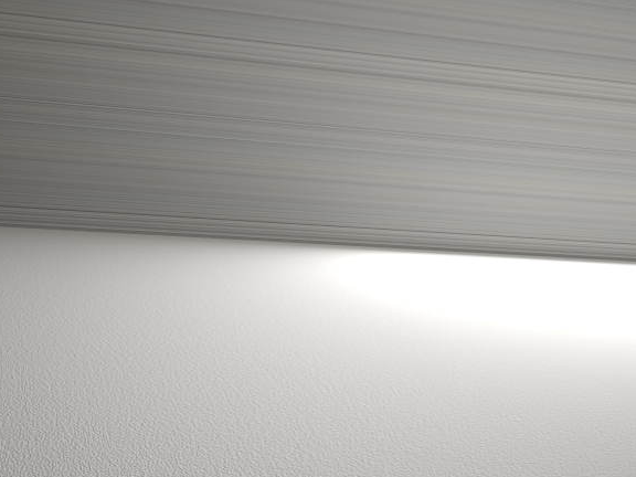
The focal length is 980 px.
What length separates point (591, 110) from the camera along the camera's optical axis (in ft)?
17.2

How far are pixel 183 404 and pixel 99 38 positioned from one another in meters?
2.62

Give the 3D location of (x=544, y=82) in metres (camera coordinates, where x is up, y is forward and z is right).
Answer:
(0.82, 5.13, 1.18)

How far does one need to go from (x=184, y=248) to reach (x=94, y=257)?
537mm

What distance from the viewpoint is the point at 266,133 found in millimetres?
4712

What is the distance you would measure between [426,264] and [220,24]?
149 centimetres

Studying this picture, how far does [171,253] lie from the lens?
13.7 ft

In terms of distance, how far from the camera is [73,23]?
4.35m

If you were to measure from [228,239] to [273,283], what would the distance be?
40.9 inches

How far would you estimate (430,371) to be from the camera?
8.96 feet

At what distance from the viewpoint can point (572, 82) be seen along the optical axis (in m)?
5.18

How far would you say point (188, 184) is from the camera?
4.64 meters

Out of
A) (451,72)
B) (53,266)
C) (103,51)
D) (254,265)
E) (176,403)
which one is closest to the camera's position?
(176,403)

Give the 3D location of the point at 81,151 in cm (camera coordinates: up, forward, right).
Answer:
(40, 445, -110)

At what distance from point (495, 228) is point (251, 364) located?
2830 mm

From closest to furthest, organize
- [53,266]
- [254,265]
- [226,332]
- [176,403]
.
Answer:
[176,403]
[226,332]
[53,266]
[254,265]

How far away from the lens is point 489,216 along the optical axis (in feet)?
16.9

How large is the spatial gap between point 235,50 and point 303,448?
115 inches

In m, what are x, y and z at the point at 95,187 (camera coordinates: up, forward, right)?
(0.24, 4.50, -1.04)

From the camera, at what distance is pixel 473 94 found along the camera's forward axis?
5013 millimetres

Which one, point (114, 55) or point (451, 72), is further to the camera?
point (451, 72)

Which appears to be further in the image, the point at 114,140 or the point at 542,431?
the point at 114,140

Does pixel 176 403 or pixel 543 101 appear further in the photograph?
pixel 543 101
